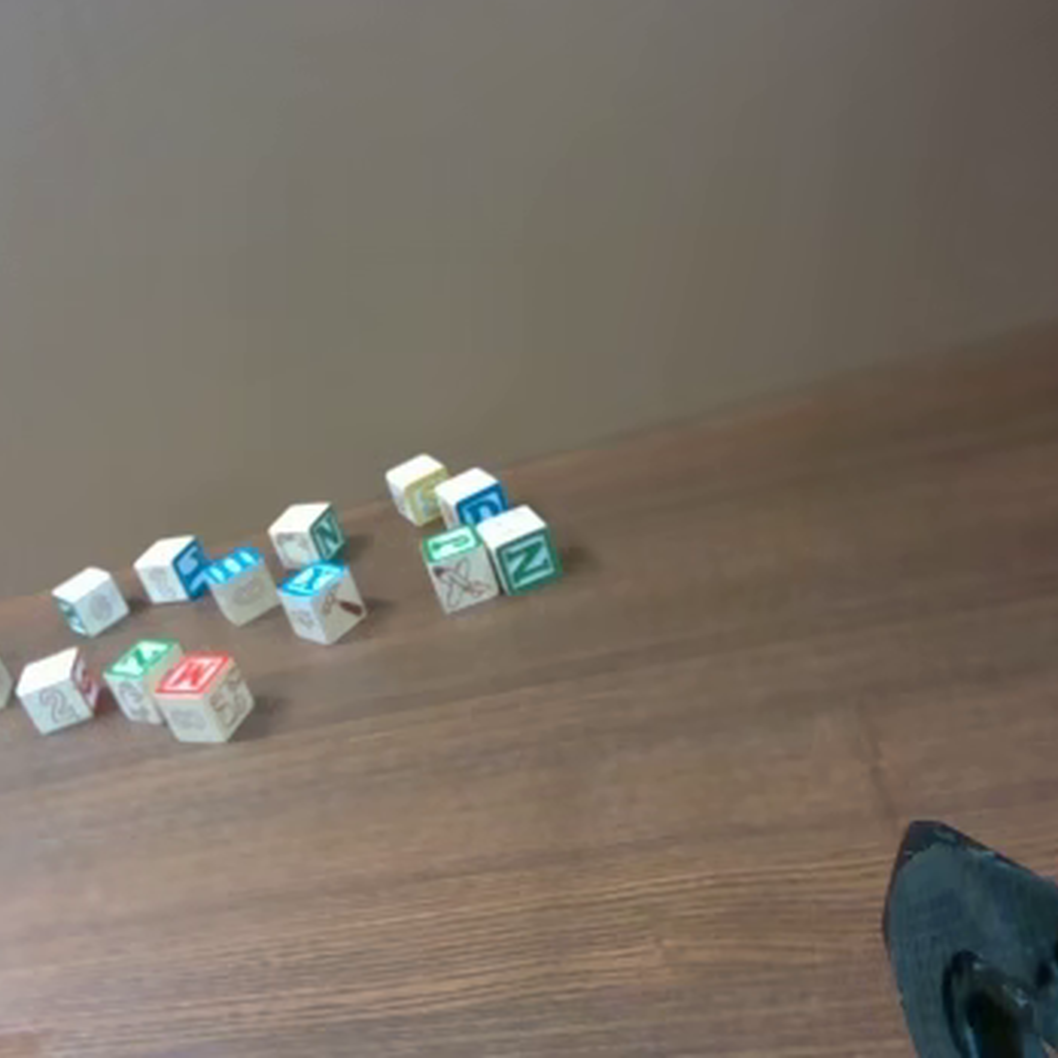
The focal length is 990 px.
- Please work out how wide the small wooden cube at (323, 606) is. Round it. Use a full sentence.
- The span of the small wooden cube at (323, 606) from edge to edge is 4 cm.
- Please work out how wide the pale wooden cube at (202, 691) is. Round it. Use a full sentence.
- The span of the pale wooden cube at (202, 691) from edge to edge is 4 cm.
